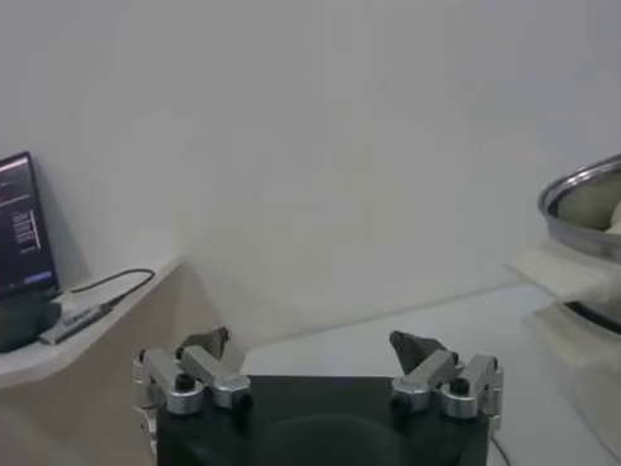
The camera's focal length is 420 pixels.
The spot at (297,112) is 362 mm above the tabletop.
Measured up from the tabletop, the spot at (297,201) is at 227 mm.
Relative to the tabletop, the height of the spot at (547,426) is 0 mm.
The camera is 359 mm above the tabletop.
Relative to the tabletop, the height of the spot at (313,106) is 363 mm.
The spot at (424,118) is 294 mm above the tabletop.
